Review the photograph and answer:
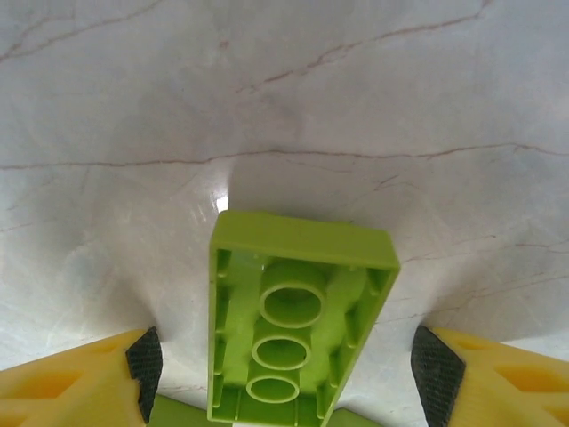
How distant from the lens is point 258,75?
0.054m

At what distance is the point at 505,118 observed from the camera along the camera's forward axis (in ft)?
0.185

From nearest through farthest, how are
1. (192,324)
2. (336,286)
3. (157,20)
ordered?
(157,20) < (336,286) < (192,324)

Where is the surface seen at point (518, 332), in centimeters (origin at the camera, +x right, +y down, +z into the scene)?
(6.1, 3.0, 8.9)

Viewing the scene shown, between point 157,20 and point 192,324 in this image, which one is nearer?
point 157,20

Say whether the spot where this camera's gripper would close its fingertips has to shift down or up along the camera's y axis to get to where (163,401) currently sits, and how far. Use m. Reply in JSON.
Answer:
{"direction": "down", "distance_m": 0.027}

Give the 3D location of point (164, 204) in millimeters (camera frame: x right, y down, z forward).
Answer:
(-23, -2, 69)

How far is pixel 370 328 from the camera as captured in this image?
6.7cm

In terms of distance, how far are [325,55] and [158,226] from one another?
0.046 m

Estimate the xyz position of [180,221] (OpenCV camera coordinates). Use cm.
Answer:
(-2.1, 0.1, 7.2)

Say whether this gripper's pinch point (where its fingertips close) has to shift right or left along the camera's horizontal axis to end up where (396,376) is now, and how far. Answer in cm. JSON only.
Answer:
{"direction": "right", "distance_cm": 3.3}

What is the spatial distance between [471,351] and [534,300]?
2.3cm

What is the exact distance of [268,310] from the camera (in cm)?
6.9

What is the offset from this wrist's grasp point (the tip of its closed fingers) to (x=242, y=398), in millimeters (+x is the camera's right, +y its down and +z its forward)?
(-12, 16, 3)

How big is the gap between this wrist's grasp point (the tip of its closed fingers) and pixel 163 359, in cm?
3.8

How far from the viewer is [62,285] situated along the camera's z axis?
0.279ft

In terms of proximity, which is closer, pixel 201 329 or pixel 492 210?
pixel 492 210

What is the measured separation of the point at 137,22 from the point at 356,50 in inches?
1.28

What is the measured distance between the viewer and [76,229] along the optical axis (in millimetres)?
74

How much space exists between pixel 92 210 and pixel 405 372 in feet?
0.307

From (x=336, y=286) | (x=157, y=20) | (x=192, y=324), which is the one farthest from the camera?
(x=192, y=324)

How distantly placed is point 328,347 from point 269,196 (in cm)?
4.1

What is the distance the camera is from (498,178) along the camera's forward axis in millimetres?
63

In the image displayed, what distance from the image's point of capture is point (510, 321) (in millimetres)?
86

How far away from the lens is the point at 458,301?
0.082 metres

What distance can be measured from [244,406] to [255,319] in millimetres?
33
